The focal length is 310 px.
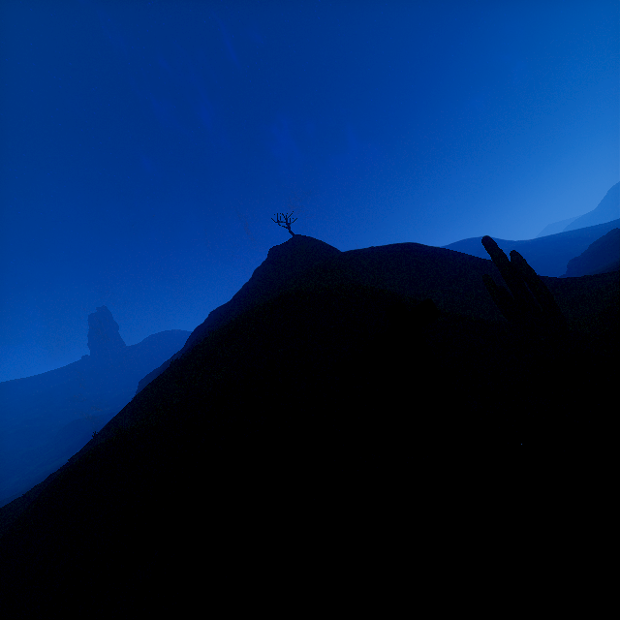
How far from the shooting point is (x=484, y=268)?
1045 inches

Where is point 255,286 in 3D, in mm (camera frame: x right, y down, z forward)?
(-6483, -2811, 36719)

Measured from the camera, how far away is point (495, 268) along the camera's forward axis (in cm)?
2623

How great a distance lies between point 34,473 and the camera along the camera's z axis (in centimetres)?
7262

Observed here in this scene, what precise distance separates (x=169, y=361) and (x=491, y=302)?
180ft

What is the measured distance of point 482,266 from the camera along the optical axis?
26.9 m

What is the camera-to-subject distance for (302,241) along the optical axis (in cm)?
3684

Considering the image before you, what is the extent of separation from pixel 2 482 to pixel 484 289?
353 feet

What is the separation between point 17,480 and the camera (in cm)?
7200

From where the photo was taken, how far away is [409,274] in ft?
92.2

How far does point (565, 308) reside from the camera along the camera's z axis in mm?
17391

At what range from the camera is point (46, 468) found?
239 feet

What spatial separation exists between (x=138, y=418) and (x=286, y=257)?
24.1m

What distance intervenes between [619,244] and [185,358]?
80429mm

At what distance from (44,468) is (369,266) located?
92.9 meters

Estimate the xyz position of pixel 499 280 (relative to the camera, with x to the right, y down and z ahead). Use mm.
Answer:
(14958, -2334, 24484)

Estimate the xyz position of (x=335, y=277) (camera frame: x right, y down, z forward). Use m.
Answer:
(1.67, -2.11, 20.16)
